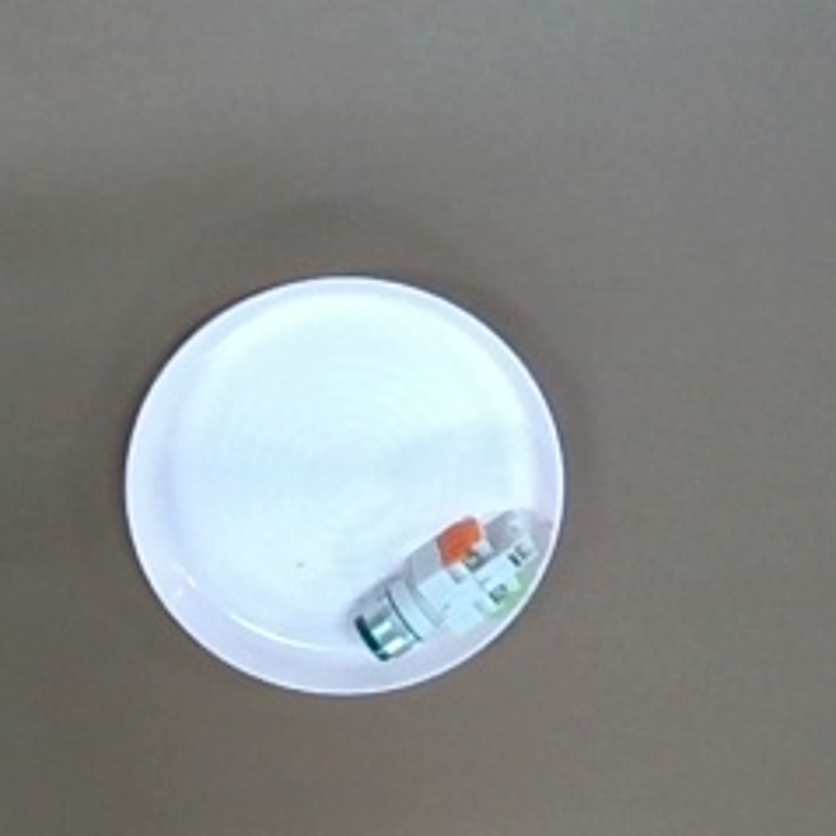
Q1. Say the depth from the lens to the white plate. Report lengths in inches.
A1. 22.8

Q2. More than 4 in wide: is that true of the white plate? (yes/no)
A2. yes

